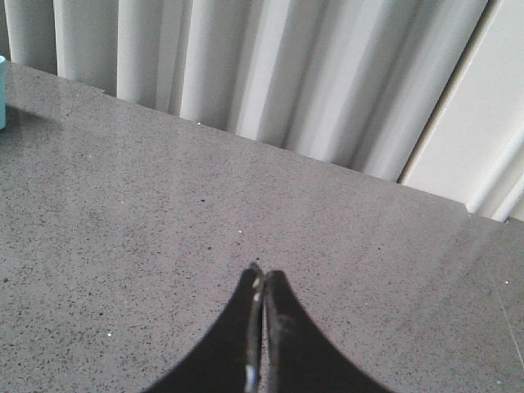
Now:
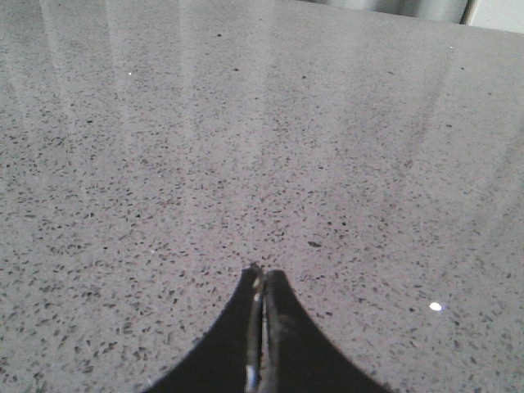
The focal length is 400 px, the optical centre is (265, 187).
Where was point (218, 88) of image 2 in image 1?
[194, 272]
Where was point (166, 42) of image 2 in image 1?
[161, 212]
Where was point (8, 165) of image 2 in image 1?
[48, 364]
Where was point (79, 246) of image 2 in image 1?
out of view
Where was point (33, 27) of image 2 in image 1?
[61, 191]
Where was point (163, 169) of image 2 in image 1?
[146, 370]
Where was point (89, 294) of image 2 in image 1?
out of view
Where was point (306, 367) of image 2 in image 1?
on the gripper
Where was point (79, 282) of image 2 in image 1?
out of view
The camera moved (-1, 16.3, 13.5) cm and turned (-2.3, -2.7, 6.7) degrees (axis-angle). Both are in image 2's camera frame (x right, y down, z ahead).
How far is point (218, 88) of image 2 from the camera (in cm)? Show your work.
Same point in image 1: (194, 272)
Lens distortion: small
With the camera's turn undone = (194, 272) rotated by (2.3, 2.7, -6.7) degrees = (223, 261)
Shift in y = 261 − 88 = 173 px
Pixels from centre = 261 − 187 = 74 px
Depth = (focal length × move down − pixels from centre × move ahead) / shift = (400 × 16.3 − 74 × 13.5) / 173 = (6520 − 999) / 173 = 5521 / 173 = 31.9 cm
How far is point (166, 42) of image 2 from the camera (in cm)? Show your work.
Same point in image 1: (161, 212)
Lens distortion: small
With the camera's turn undone = (161, 212) rotated by (2.3, 2.7, -6.7) degrees = (184, 206)
Shift in y = 206 − 42 = 164 px
Pixels from centre = 206 − 187 = 19 px
Depth = (focal length × move down − pixels from centre × move ahead) / shift = (400 × 16.3 − 19 × 13.5) / 164 = (6520 − 256.5) / 164 = 6263.5 / 164 = 38.2 cm
